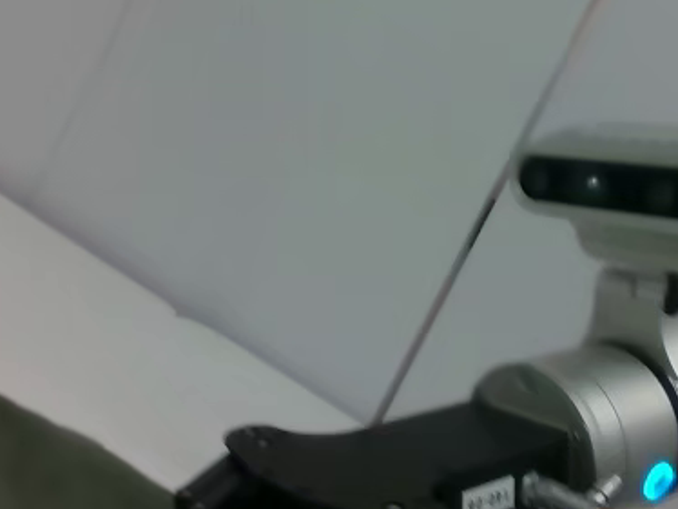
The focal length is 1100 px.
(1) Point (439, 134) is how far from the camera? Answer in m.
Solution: 0.888 metres
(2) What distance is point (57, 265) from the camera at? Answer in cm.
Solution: 87.3 centimetres
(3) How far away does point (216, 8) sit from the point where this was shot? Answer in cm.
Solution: 96.8 centimetres
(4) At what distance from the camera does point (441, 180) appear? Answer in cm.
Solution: 88.5 centimetres
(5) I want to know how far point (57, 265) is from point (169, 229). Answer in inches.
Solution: 5.0 inches
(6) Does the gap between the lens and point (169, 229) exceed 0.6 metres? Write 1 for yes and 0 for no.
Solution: 1
